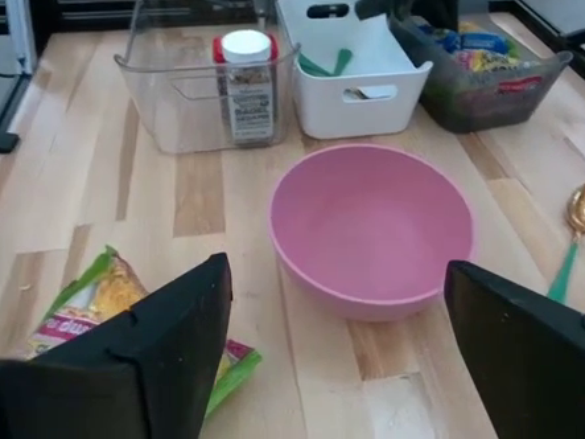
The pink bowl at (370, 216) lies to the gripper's right.
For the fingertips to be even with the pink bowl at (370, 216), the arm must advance 24.8 centimetres.
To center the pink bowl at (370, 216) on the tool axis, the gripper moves 4.8 centimetres right and 8.5 centimetres down.
